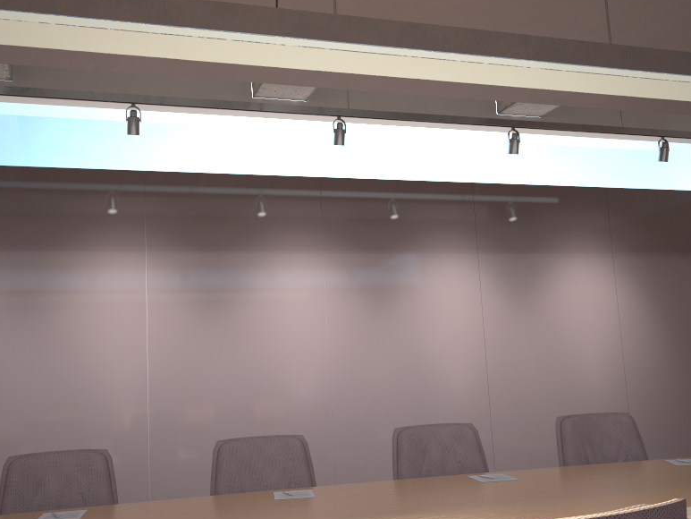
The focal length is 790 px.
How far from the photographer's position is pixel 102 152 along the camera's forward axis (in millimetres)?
6913

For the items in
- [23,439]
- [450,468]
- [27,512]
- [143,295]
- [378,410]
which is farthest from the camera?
[378,410]

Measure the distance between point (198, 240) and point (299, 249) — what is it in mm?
895

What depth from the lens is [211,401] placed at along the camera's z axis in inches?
258

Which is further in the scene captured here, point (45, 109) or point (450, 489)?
point (45, 109)

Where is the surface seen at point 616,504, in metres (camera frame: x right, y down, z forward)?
(0.93, 0.84, 2.74)

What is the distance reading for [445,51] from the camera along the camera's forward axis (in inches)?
119

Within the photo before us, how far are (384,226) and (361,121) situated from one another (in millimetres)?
1126

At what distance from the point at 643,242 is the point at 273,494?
6.08 meters

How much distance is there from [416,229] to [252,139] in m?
1.75

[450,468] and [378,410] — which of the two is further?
[378,410]

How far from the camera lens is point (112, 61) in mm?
4554

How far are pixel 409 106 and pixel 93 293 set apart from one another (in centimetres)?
342

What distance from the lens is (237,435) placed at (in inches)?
260

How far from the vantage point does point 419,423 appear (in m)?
7.15

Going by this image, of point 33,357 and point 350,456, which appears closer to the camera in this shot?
point 33,357

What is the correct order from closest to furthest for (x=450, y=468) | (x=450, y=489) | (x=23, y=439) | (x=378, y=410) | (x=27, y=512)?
(x=450, y=489), (x=27, y=512), (x=450, y=468), (x=23, y=439), (x=378, y=410)

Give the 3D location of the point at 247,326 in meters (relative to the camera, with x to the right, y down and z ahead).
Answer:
(-0.84, 0.57, 6.76)

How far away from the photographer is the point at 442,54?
9.87ft

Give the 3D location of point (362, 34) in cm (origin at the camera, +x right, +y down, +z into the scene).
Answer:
(6, -82, 291)

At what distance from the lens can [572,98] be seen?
5627 mm

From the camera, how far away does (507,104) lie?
7.77 metres

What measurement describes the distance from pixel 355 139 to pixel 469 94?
2444 mm
